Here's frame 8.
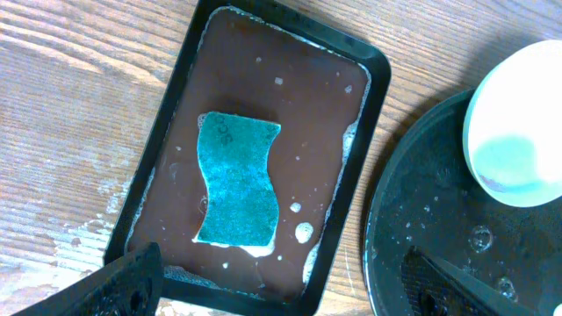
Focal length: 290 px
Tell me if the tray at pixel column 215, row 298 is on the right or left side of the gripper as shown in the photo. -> left
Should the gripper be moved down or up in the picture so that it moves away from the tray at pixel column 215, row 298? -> up
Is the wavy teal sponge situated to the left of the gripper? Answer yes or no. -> yes
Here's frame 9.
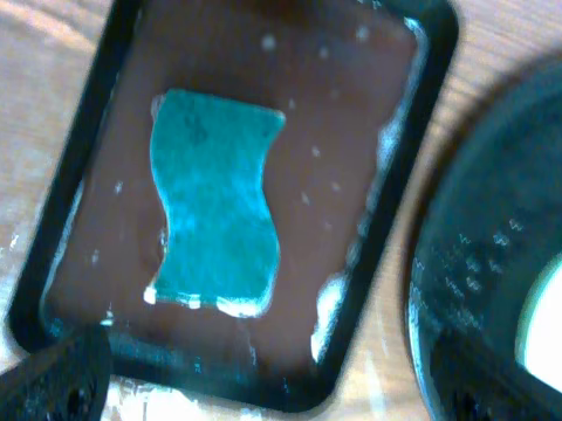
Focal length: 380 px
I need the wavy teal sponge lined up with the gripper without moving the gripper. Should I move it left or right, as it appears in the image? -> right
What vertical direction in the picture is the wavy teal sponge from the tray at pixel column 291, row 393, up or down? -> up
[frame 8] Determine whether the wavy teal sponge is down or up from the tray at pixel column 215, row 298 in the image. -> up
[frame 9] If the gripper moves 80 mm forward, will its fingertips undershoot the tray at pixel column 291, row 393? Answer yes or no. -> yes
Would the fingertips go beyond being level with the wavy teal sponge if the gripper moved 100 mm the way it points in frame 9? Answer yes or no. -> no
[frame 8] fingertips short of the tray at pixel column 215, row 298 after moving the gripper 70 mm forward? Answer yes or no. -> yes
